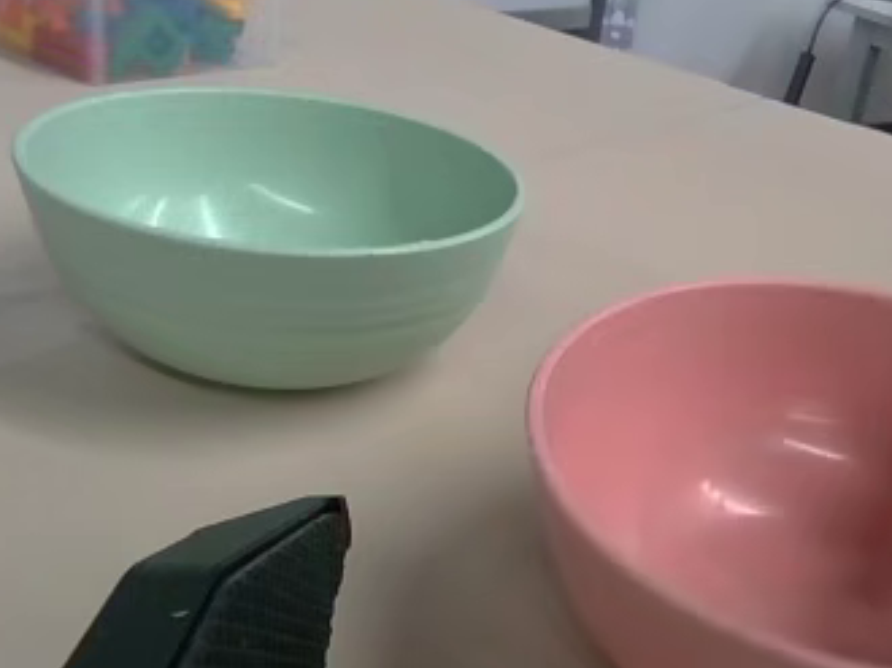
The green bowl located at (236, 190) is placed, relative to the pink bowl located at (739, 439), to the left in this shot.
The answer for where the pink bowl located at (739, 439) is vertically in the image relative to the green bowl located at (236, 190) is down.
